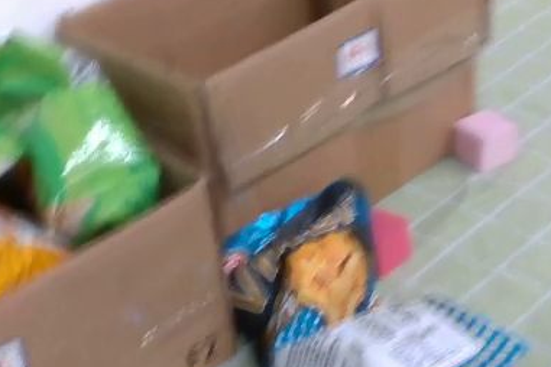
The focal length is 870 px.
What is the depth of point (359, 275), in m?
0.589
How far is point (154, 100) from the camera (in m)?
0.567
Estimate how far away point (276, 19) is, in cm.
76.4
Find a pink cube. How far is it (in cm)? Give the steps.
Location: (485, 135)
Edges: (486, 110), (486, 169)
Span in pixels = 169 − 110 = 59 px
Actual span ≈ 5.2 cm
Distance = focal length × actual span / span in pixels = 870 × 5.2 / 59 = 76.7 cm
